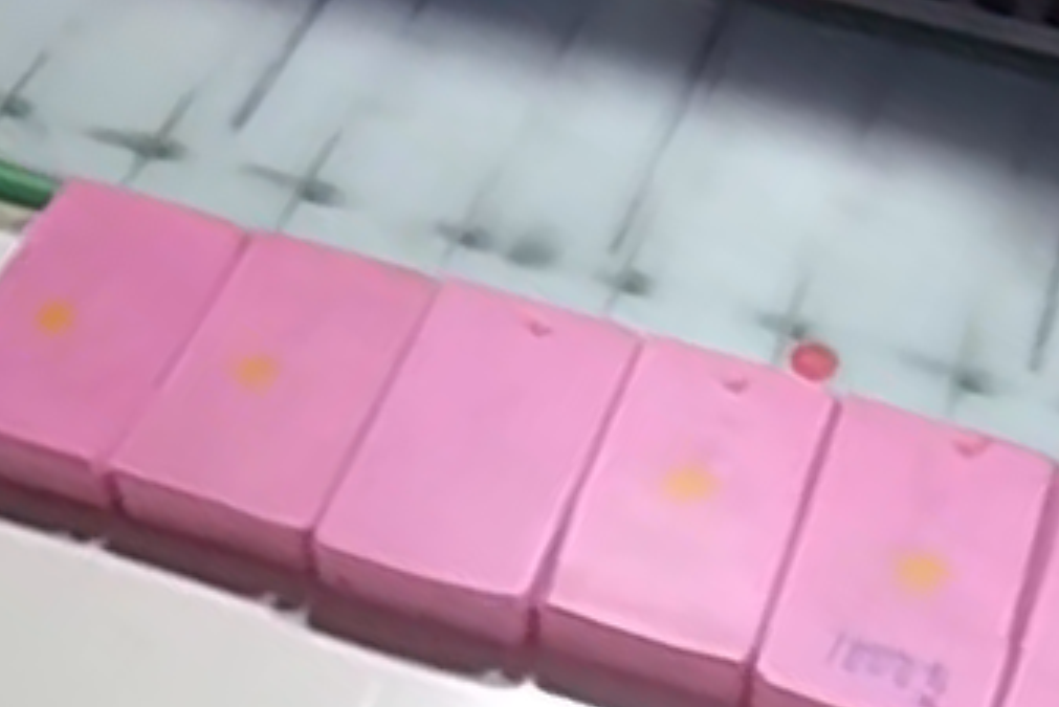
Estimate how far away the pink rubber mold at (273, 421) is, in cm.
39.5
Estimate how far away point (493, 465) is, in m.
0.378
